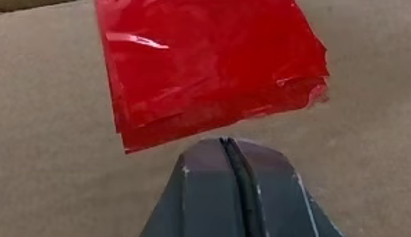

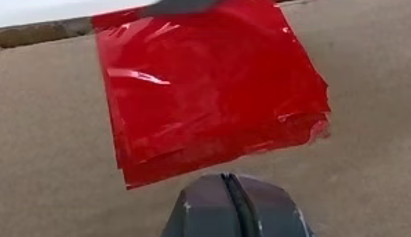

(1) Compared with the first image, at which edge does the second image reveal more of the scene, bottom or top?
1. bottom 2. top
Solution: 2. top
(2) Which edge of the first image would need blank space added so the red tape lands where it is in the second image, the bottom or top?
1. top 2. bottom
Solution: 1. top
